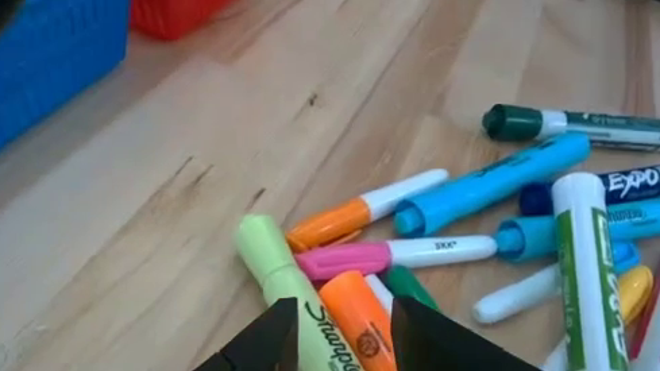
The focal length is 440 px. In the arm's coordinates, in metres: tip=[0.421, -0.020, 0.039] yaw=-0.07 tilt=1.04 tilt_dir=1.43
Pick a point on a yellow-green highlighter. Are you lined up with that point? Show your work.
Yellow-green highlighter: pixel (327, 354)
Spot straight below the gripper: (331, 367)
Error right in the picture ≈ -0.001 m
Error up in the picture ≈ 0.004 m
Picture right, in the arm's axes = (cos(yaw), sin(yaw)) = (cos(-0.07), sin(-0.07)) = (0.998, -0.070)
Picture up, in the arm's axes = (-sin(yaw), cos(yaw)) = (0.070, 0.998)
Move = error right · picture right + error up · picture up = -0.001 · (0.998, -0.070) + 0.004 · (0.070, 0.998) = (-0.001, 0.004) m
Target = tip + move = (0.421, -0.020) + (-0.001, 0.004) = (0.420, -0.016) m
Length of the move = √((-0.001)² + 0.004²) = 0.004 m
Lined up (within 0.02 m)? 0.004 < 0.02, so yes
